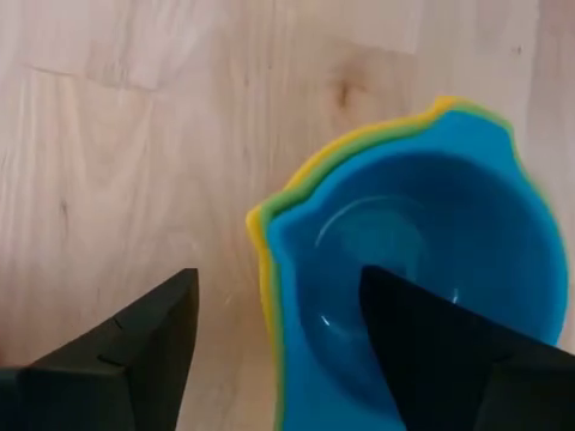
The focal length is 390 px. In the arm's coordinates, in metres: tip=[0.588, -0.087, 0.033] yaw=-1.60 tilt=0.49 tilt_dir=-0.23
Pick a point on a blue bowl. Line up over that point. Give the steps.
Blue bowl: pixel (387, 241)
Where the gripper would land: (268, 284)
Gap right in the image ≈ 0.034 m
Gap up in the image ≈ 0.013 m
Image right, in the arm's axes = (cos(yaw), sin(yaw)) = (cos(-1.60), sin(-1.60)) = (-0.029, -1.000)
Image up, in the arm's axes = (-sin(yaw), cos(yaw)) = (1.000, -0.029)
Move = gap right * image right + gap up * image up = 0.034 * (-0.029, -1.000) + 0.013 * (1.000, -0.029) = (0.012, -0.034) m
New position = tip + move = (0.588, -0.087) + (0.012, -0.034) = (0.600, -0.121) m
Length of the move = sqrt(0.012^2 + (-0.034)^2) = 0.036 m
Lined up to begin with (within 0.02 m)? 0.036 >= 0.02, so no
